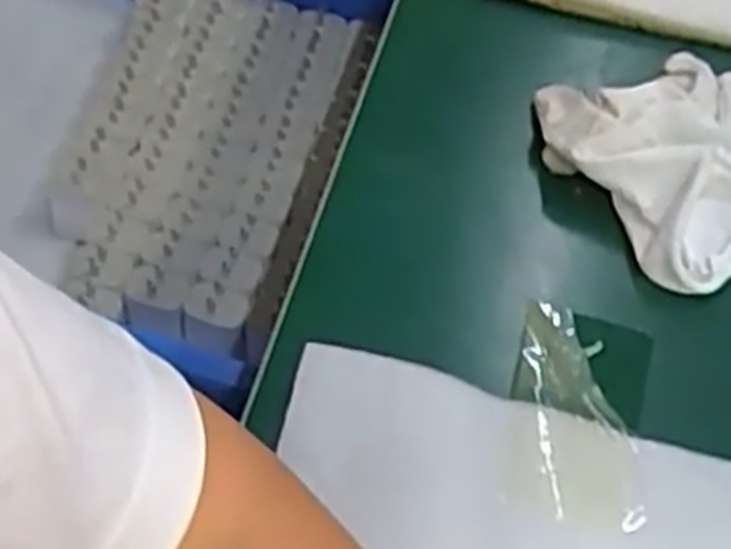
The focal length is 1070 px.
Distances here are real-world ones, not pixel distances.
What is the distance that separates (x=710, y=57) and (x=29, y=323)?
0.414 metres

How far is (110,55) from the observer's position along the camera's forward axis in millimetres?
825

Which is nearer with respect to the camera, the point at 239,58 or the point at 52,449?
the point at 52,449

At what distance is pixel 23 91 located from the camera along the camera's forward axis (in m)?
0.849

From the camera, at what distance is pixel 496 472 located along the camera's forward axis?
41.4 centimetres

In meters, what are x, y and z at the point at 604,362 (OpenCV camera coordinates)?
(0.100, 0.037, 0.462)

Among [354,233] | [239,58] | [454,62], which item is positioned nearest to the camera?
[354,233]

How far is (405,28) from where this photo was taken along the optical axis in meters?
0.559

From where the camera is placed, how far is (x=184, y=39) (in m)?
0.799

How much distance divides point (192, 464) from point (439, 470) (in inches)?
5.13

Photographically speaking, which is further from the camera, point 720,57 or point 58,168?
point 58,168

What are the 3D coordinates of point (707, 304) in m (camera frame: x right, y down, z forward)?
(0.151, 0.013, 0.485)

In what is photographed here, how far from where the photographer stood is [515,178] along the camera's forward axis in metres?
0.513

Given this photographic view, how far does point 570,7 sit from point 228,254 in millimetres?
267

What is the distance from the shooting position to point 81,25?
831mm

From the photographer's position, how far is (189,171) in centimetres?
73.4

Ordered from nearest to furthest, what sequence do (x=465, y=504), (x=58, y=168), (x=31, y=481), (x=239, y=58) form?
(x=31, y=481) < (x=465, y=504) < (x=58, y=168) < (x=239, y=58)

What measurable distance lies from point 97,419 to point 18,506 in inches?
1.18

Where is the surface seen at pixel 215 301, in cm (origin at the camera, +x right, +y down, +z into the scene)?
(-9.6, 1.7, 68.1)

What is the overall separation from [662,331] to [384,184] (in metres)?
0.138

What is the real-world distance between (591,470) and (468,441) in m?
0.050

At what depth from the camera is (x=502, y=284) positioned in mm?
485

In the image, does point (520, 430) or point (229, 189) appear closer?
point (520, 430)
